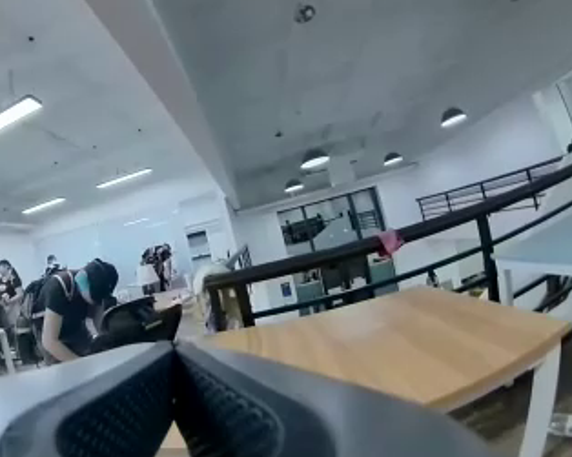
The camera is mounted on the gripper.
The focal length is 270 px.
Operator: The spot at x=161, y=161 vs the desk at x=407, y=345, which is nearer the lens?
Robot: desk at x=407, y=345
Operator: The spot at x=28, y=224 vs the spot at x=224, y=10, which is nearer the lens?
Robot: spot at x=224, y=10
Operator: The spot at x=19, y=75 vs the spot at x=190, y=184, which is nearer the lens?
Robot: spot at x=19, y=75
